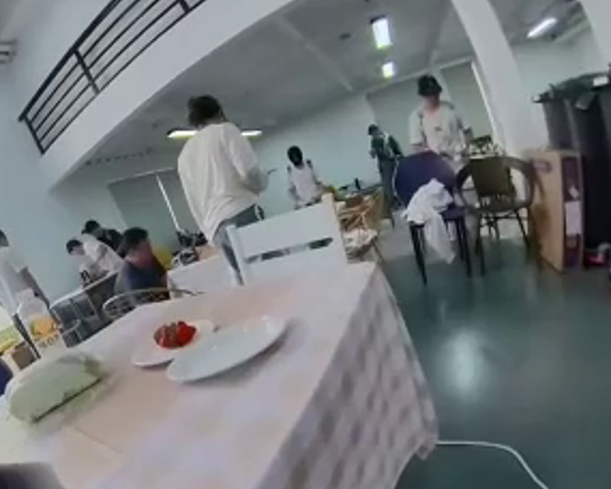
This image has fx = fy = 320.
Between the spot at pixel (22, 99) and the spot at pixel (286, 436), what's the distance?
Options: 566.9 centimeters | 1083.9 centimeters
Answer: 566.9 centimeters
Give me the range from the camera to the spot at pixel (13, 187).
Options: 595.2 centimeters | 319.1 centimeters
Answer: 319.1 centimeters
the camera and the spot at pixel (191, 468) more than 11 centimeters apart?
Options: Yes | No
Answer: Yes
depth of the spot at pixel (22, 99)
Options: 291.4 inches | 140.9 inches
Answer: 140.9 inches
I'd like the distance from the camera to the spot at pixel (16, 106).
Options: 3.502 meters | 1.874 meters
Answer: 3.502 meters
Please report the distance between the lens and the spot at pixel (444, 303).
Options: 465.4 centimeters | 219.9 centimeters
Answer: 219.9 centimeters
